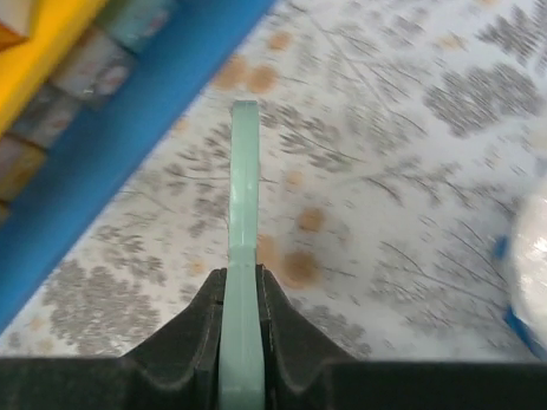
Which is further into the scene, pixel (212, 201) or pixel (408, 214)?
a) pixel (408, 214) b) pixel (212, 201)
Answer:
b) pixel (212, 201)
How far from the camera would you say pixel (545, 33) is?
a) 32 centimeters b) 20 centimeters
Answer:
a) 32 centimeters
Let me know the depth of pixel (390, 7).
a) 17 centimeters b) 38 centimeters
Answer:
b) 38 centimeters
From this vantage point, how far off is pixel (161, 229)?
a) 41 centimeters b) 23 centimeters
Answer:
a) 41 centimeters
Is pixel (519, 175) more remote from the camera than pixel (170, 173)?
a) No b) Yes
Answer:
a) No
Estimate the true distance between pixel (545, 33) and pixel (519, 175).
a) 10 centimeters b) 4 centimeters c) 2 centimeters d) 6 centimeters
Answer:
a) 10 centimeters
